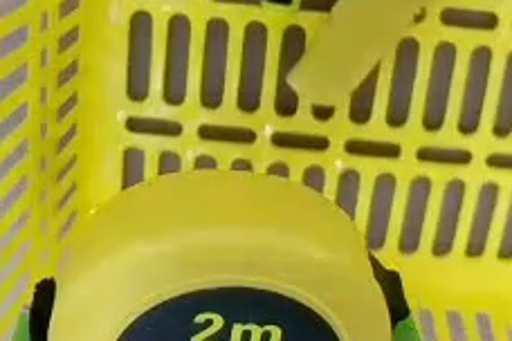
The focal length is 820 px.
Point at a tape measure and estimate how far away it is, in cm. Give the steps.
Position in the image: (218, 335)
Opposite edges: (53, 317), (389, 328)
Size in pixels = √((389 - 53)² + (328 - 317)²) = 336 px
True size ≈ 5.1 cm
Depth = focal length × true size / size in pixels = 820 × 5.1 / 336 = 12.4 cm
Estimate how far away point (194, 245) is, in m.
0.112
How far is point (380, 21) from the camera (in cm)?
27.7
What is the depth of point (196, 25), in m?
0.290
